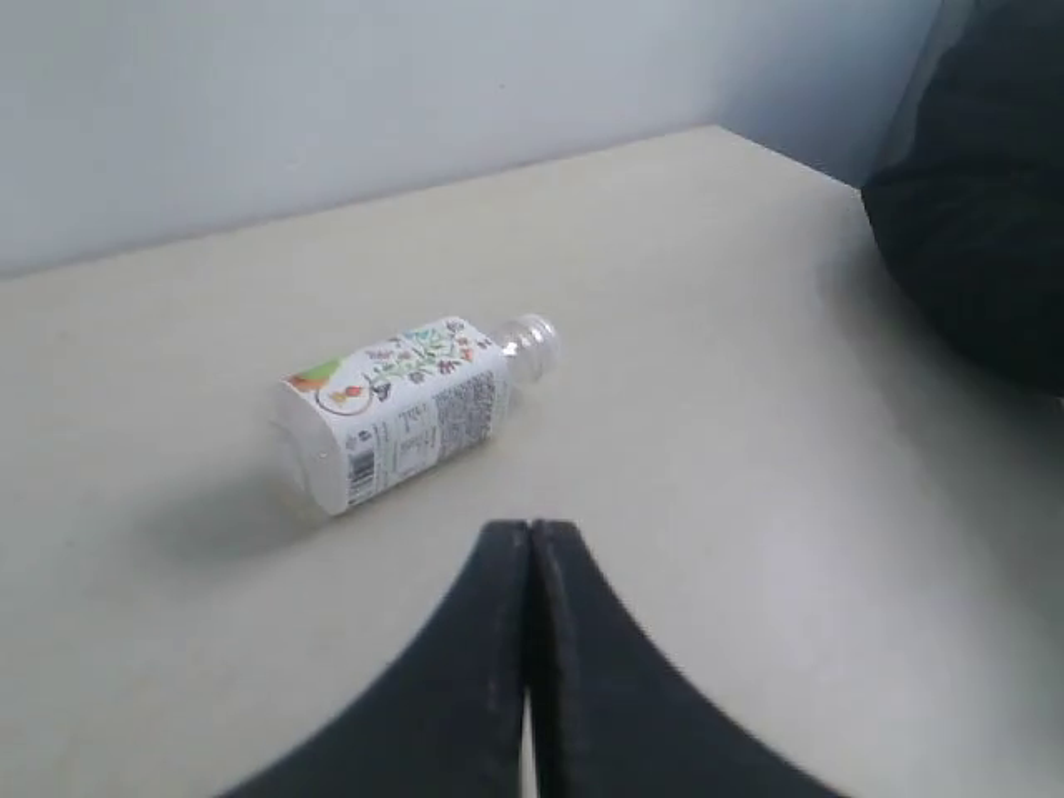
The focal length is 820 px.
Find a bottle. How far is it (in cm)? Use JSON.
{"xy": [371, 416], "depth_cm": 38.6}
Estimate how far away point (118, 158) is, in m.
0.560
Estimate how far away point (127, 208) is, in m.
0.583
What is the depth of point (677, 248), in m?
0.702
